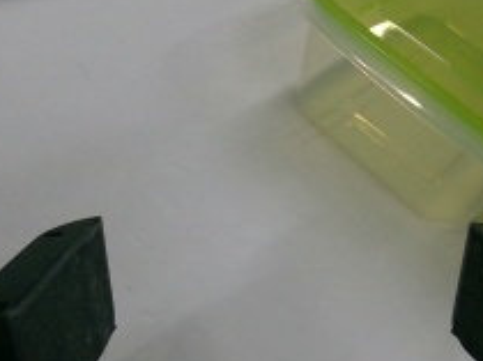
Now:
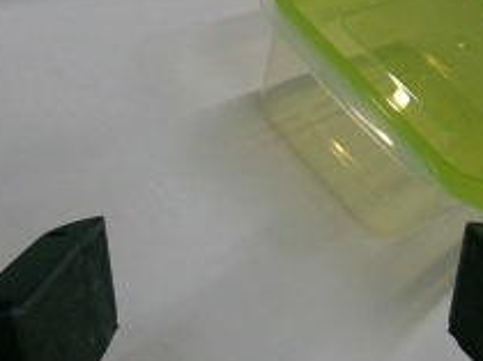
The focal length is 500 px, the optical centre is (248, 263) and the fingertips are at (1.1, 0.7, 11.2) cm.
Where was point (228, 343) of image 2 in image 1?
[260, 339]
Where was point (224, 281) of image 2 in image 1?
[259, 278]
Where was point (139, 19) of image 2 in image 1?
[168, 21]
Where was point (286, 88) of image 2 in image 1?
[323, 80]
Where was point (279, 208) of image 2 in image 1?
[321, 203]
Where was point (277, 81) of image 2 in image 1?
[313, 73]
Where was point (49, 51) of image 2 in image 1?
[76, 57]
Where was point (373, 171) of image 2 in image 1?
[423, 157]
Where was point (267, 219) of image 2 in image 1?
[308, 215]
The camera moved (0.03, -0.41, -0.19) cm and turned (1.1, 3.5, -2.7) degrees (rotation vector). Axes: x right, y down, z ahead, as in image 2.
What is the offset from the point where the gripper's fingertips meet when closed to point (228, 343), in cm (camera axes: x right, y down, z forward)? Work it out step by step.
In image 1: (260, 339)
Lens distortion: small
Corrected for the turn = (260, 339) rotated by (-1.1, -3.5, 2.7) degrees = (226, 349)
Parallax in y = 349 - 343 = 6 px, too small to triangulate
Depth by eye: about 14.9 cm
Right of the camera = (x - centre x) * depth / focal length = (228 - 248) * 14.9 / 500 = -0.6 cm
Down from the camera = (y - centre y) * depth / focal length = (343 - 263) * 14.9 / 500 = 2.4 cm
From the fingertips = (right, down, depth) - fingertips = (-0.6, 2.4, 14.9) - (1.1, 0.7, 11.2) = (-1.7, 1.7, 3.7) cm
Would the fingertips close on that exact spot? no
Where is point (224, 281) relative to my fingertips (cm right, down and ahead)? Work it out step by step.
In image 1: (259, 278)
Lens distortion: small
Corrected for the turn = (259, 278) rotated by (-1.1, -3.5, 2.7) degrees = (228, 287)
Parallax in y = 287 - 281 = 6 px, too small to triangulate
Depth by eye: about 15.9 cm
Right of the camera = (x - centre x) * depth / focal length = (224 - 248) * 15.9 / 500 = -0.8 cm
Down from the camera = (y - centre y) * depth / focal length = (281 - 263) * 15.9 / 500 = 0.6 cm
From the fingertips = (right, down, depth) - fingertips = (-0.8, 0.6, 15.9) - (1.1, 0.7, 11.2) = (-1.9, -0.1, 4.7) cm
Would the fingertips close on that exact spot? no
